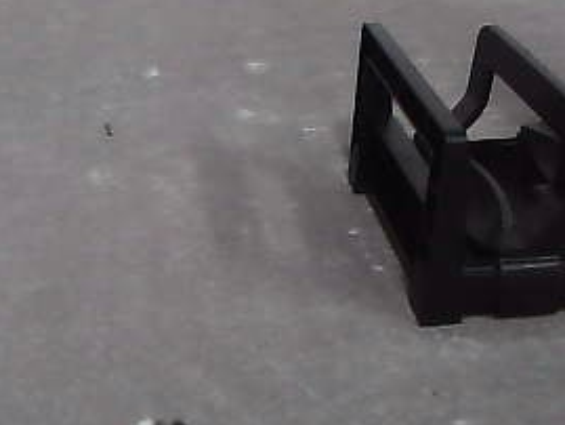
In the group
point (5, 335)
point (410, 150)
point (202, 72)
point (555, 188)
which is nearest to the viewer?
point (5, 335)

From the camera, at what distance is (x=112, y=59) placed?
60.5 cm

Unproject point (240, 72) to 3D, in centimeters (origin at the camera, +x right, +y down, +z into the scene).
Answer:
(-2.6, -8.6, 59.2)

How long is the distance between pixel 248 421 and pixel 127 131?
238 millimetres

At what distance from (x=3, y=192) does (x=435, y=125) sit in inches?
8.50

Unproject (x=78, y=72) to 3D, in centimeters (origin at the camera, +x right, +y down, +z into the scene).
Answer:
(-12.6, -8.7, 58.7)

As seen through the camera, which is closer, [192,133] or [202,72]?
[192,133]

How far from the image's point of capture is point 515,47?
0.413 m

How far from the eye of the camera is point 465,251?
0.369 meters

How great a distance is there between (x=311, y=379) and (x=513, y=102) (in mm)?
278

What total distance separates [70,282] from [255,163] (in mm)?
136

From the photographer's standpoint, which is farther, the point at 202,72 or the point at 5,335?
the point at 202,72

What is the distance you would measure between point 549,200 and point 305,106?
0.196m

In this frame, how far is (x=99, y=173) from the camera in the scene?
1.550ft

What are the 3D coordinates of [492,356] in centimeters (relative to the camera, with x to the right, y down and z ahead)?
(7.6, 5.3, 35.8)

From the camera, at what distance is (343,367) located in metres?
0.349

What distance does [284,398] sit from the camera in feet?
1.088

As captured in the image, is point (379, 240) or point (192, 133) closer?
point (379, 240)

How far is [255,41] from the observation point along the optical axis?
640mm

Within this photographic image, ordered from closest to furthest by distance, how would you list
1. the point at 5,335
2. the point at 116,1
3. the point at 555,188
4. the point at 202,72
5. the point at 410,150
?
the point at 5,335, the point at 555,188, the point at 410,150, the point at 202,72, the point at 116,1

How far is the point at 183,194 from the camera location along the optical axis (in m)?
0.456

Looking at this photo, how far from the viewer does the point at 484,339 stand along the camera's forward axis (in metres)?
0.367

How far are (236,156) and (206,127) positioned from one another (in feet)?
0.128
